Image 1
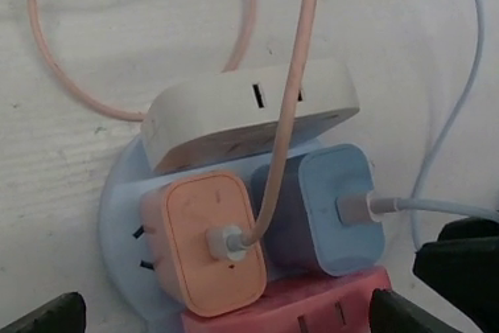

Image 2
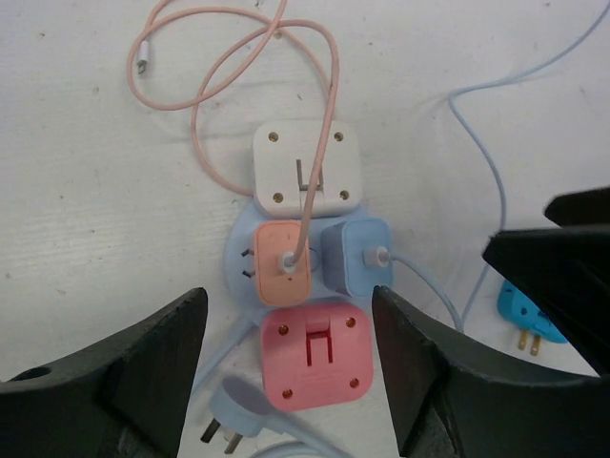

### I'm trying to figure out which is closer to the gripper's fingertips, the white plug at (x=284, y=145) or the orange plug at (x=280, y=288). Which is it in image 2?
The orange plug

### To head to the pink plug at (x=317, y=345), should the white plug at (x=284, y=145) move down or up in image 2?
Down

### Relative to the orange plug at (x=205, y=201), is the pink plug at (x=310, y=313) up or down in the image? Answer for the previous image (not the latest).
Down

